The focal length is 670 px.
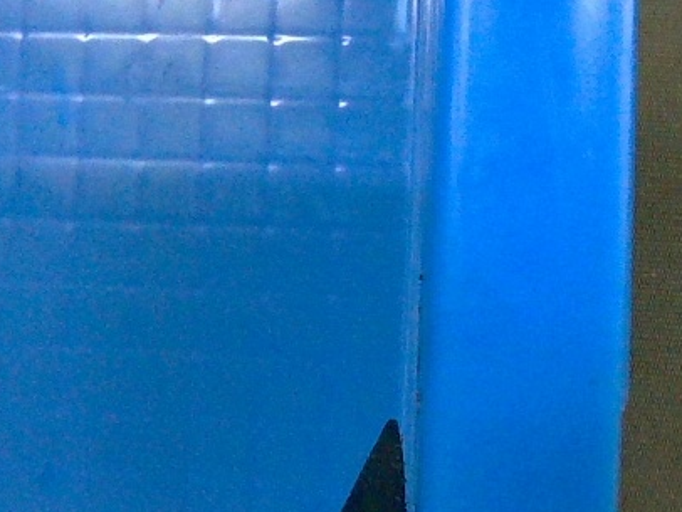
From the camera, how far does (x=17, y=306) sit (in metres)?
0.234

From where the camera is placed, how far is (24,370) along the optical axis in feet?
0.764

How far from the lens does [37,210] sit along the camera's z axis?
23.4cm

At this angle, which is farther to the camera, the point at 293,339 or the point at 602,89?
the point at 293,339

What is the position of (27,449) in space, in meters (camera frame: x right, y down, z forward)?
(-0.106, 0.066, 0.232)

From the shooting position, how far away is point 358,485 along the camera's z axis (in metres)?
0.076

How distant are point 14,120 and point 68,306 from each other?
0.067 meters

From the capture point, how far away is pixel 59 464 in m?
0.229

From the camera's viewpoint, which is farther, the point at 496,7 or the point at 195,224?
the point at 195,224

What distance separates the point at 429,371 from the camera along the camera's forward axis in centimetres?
6.2

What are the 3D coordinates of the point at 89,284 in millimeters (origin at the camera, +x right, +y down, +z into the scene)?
(-83, 10, 227)

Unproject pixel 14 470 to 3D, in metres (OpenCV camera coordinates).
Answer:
(-0.111, 0.074, 0.232)

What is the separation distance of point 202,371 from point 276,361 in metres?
0.024

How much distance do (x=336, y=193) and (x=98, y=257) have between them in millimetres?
82

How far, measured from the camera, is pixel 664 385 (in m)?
0.264

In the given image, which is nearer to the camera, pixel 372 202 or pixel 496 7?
pixel 496 7

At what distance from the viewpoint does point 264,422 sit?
0.738 feet

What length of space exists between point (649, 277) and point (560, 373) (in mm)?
238

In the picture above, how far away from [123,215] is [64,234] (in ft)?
0.069

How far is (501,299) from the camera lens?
6.0cm

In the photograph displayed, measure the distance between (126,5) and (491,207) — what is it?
0.211 metres
